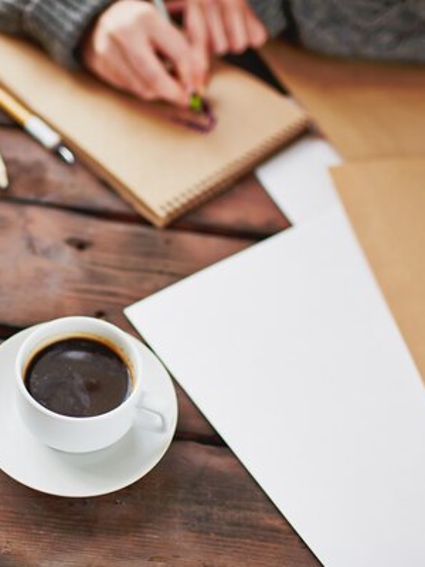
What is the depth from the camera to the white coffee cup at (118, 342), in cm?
56.7
